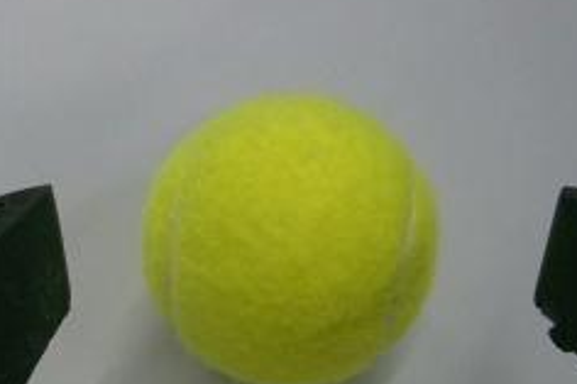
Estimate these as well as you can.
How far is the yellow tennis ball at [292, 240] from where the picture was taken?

The camera is separated from the yellow tennis ball at [292, 240] by 9.4 centimetres.

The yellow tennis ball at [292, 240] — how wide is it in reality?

Measured across, the yellow tennis ball at [292, 240] comes to 6.1 centimetres.

